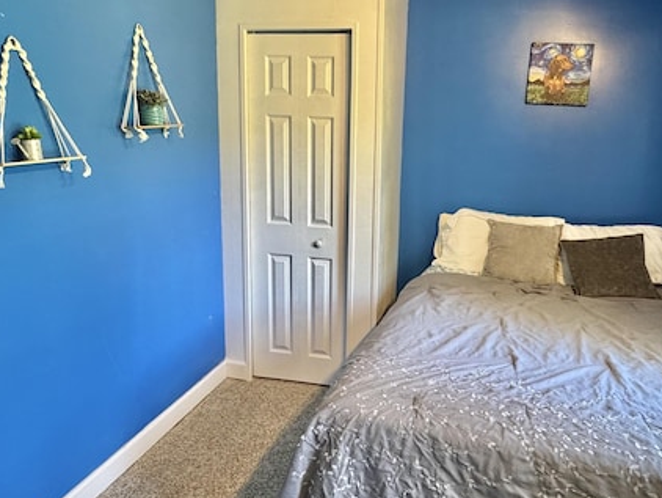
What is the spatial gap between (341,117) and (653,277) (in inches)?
75.3

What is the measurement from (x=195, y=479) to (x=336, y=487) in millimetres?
998

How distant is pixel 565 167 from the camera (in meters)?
2.93

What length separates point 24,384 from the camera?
1865 millimetres

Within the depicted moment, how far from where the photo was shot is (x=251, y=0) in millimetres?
2722

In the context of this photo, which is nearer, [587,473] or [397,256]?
[587,473]

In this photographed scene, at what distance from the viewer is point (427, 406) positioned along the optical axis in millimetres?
1547

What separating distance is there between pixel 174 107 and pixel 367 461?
1.88 m

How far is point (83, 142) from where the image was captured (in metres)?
2.02

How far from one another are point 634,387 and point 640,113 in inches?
73.0

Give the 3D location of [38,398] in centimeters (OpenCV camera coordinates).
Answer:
(-101, 52, 192)

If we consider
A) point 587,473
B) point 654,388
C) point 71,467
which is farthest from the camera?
point 71,467

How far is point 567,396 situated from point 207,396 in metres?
2.04

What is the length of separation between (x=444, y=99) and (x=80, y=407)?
2466mm

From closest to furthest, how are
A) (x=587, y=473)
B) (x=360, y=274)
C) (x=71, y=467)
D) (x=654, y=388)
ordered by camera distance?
(x=587, y=473), (x=654, y=388), (x=71, y=467), (x=360, y=274)

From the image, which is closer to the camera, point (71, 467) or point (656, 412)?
point (656, 412)

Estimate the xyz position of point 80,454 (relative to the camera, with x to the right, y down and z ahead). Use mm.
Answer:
(-966, 801, 2129)

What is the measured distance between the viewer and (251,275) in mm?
3080

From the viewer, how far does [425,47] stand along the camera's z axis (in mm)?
3059

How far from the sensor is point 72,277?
6.62 ft

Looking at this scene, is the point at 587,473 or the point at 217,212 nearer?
the point at 587,473

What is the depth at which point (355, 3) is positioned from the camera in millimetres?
2552

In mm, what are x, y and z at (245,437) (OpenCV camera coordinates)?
(-407, 917, 2572)
